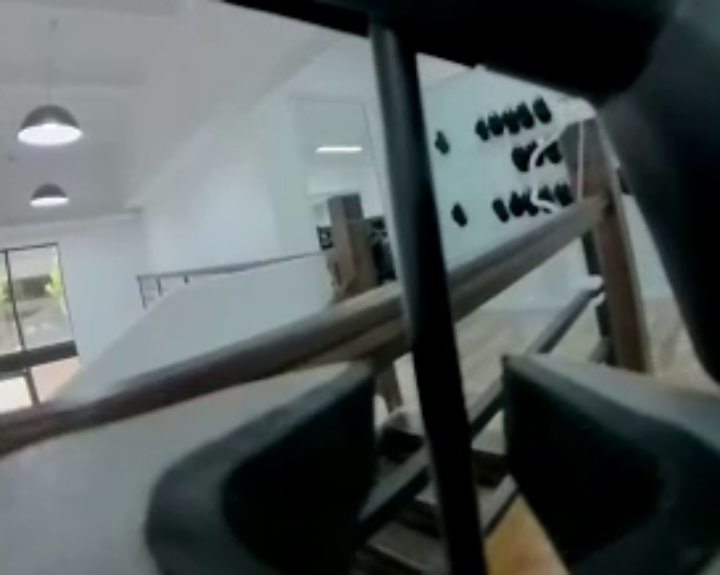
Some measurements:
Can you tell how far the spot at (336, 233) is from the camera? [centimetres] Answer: 229.3 centimetres
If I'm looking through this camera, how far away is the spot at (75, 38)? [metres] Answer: 3.225 metres
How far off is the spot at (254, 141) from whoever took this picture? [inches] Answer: 125.1 inches
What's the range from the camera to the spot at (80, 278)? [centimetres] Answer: 623.3 centimetres
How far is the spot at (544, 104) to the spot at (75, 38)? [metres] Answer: 4.752 metres
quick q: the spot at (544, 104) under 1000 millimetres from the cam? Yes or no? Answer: No
